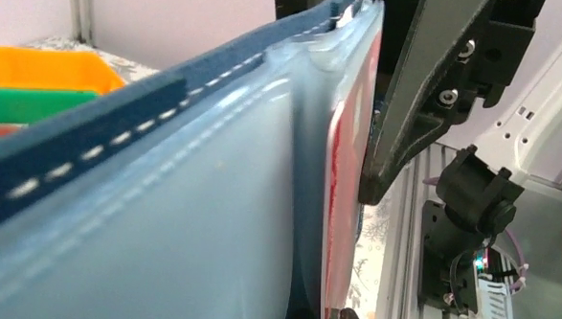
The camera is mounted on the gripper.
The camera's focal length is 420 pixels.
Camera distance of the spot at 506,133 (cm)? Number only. 43.5
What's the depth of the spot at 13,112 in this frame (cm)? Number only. 53.3
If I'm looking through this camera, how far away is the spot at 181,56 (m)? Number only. 0.870
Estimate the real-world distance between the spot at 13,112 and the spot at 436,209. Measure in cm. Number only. 57.5
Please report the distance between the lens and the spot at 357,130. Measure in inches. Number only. 3.8
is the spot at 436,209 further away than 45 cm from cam Yes
